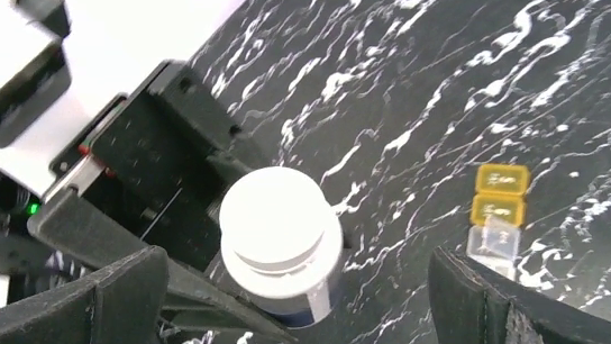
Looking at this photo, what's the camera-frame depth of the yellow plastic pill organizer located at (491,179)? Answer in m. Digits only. 0.391
